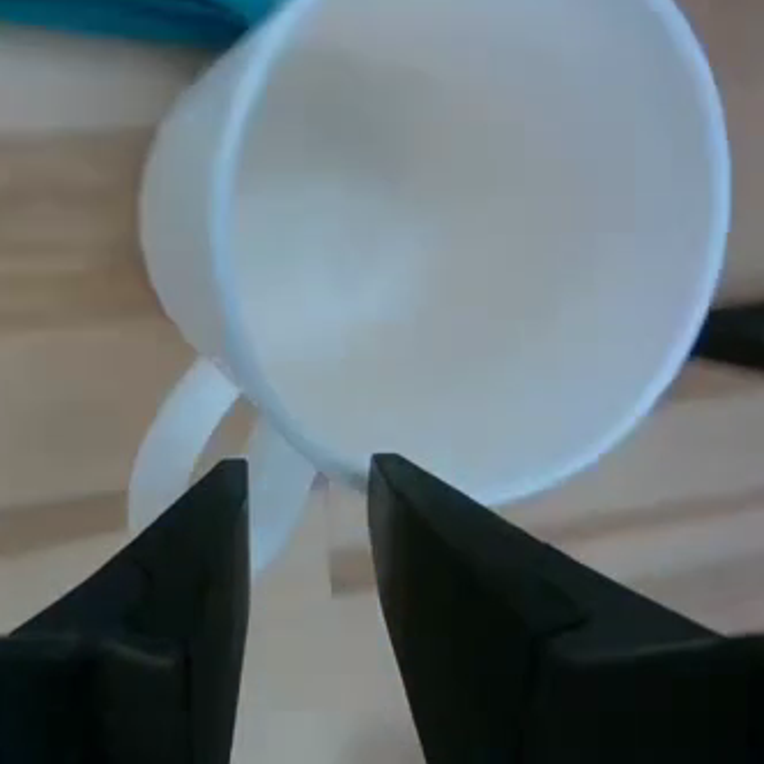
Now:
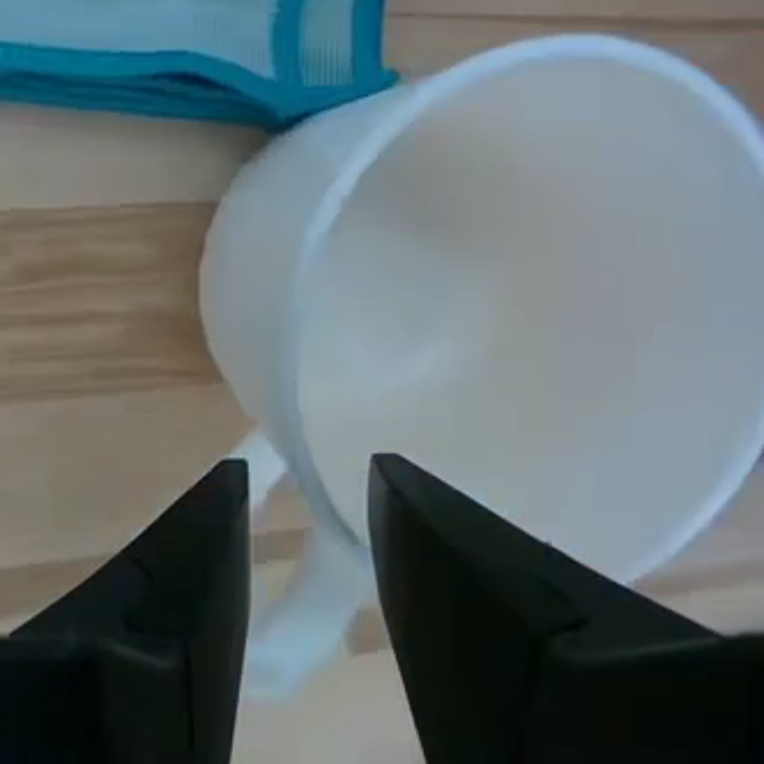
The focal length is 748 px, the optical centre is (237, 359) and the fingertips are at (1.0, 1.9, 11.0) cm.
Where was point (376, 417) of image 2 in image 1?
[322, 353]
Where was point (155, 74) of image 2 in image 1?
out of view
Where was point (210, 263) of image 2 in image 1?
[148, 195]
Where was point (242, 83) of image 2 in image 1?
out of view
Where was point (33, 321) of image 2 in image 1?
out of view
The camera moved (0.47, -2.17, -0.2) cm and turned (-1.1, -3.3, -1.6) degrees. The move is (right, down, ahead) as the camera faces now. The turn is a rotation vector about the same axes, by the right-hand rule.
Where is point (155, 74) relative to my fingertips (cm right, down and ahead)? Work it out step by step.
Match in image 1: out of view, so can't triangulate
Depth ≈ 15.4 cm
Right of the camera = (x − centre x) × depth / focal length = (155 − 237) × 15.4 / 748 = -1.7 cm
Down from the camera = (y − centre y) × depth / focal length = (74 − 359) × 15.4 / 748 = -5.9 cm
From the fingertips = (right, down, depth) − fingertips = (-1.7, -5.9, 15.4) − (1.0, 1.9, 11.0) = (-2.7, -7.8, 4.4) cm
Would the fingertips close on that exact spot? no
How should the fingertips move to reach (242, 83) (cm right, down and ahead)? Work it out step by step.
Match in image 1: out of view, so can't triangulate
Depth ≈ 15.6 cm
Right of the camera = (x − centre x) × depth / focal length = (242 − 237) × 15.6 / 748 = 0.1 cm
Down from the camera = (y − centre y) × depth / focal length = (83 − 359) × 15.6 / 748 = -5.8 cm
From the fingertips = (right, down, depth) − fingertips = (0.1, -5.8, 15.6) − (1.0, 1.9, 11.0) = (-0.9, -7.7, 4.6) cm
Would the fingertips close on that exact spot? no
